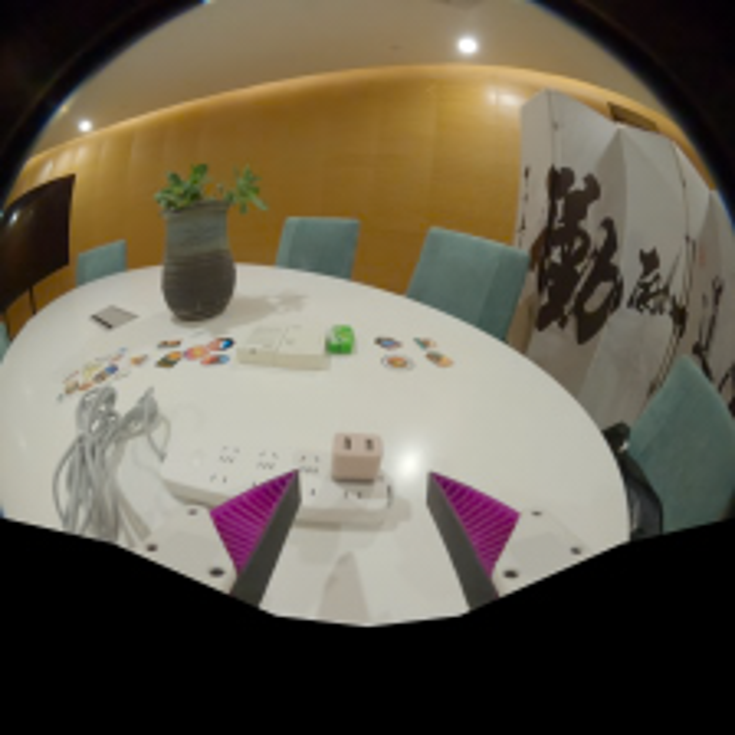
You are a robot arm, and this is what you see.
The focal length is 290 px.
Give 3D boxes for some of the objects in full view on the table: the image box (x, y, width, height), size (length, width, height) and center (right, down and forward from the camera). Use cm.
1. white power strip: [161, 440, 229, 85]; [22.3, 6.9, 3.2]; [-9.5, 11.1, 24.4] cm

